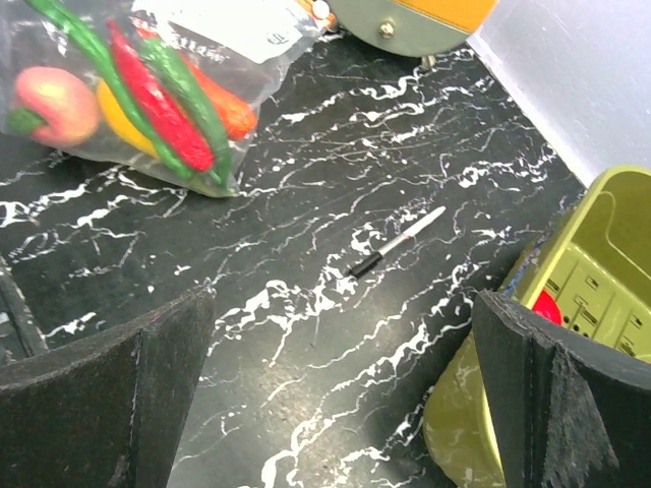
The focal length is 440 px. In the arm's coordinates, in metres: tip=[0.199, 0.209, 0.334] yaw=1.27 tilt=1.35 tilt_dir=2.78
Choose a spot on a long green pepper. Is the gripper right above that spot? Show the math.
Long green pepper: pixel (158, 53)
Going straight down, the gripper lands at: (262, 410)
Error right in the picture: about -0.128 m
Error up in the picture: about 0.282 m
Picture right, in the arm's axes = (cos(yaw), sin(yaw)) = (cos(1.27), sin(1.27)) = (0.296, 0.955)
Picture up, in the arm's axes = (-sin(yaw), cos(yaw)) = (-0.955, 0.296)
Move = error right * picture right + error up * picture up = -0.128 * (0.296, 0.955) + 0.282 * (-0.955, 0.296) = (-0.307, -0.039) m
New position = tip + move = (0.199, 0.209) + (-0.307, -0.039) = (-0.108, 0.170) m
Length of the move = sqrt((-0.307)^2 + (-0.039)^2) = 0.309 m
Lined up (within 0.02 m)? 0.309 >= 0.02, so no
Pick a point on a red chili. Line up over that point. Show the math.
Red chili: pixel (164, 114)
Going straight down, the gripper lands at: (262, 410)
Error right in the picture: about -0.120 m
Error up in the picture: about 0.248 m
Picture right, in the arm's axes = (cos(yaw), sin(yaw)) = (cos(1.27), sin(1.27)) = (0.296, 0.955)
Picture up, in the arm's axes = (-sin(yaw), cos(yaw)) = (-0.955, 0.296)
Move = error right * picture right + error up * picture up = -0.120 * (0.296, 0.955) + 0.248 * (-0.955, 0.296) = (-0.272, -0.041) m
New position = tip + move = (0.199, 0.209) + (-0.272, -0.041) = (-0.073, 0.168) m
Length of the move = sqrt((-0.272)^2 + (-0.041)^2) = 0.275 m
Lined up already (within 0.02 m)? 0.275 >= 0.02, so no
